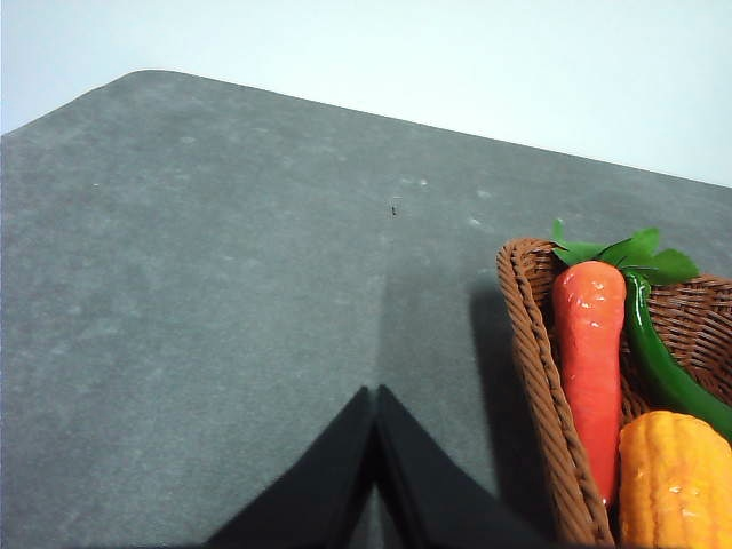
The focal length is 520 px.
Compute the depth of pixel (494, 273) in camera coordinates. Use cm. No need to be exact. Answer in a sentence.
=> The range from the camera to pixel (494, 273) is 43 centimeters.
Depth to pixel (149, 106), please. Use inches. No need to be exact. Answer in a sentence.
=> Pixel (149, 106) is at a depth of 23 inches.
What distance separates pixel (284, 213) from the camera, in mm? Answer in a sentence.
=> The range from the camera to pixel (284, 213) is 444 millimeters.
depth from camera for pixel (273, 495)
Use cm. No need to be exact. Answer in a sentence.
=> The distance from the camera to pixel (273, 495) is 8 centimeters.
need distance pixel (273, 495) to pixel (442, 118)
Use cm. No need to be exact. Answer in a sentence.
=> In the real scene, pixel (273, 495) and pixel (442, 118) are separated by 71 centimeters, point to point.
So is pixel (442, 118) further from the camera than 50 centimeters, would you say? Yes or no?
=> yes
